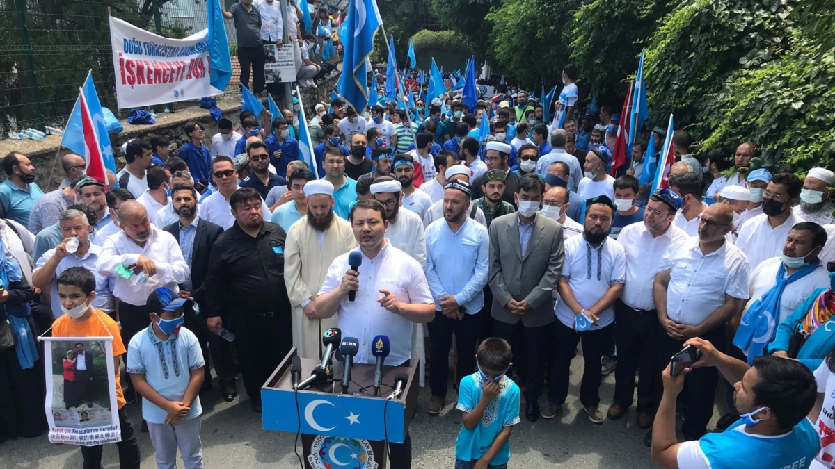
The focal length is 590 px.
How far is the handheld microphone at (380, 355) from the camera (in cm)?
327.7
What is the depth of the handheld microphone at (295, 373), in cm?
326.7
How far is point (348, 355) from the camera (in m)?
3.211
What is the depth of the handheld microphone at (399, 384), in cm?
320.0
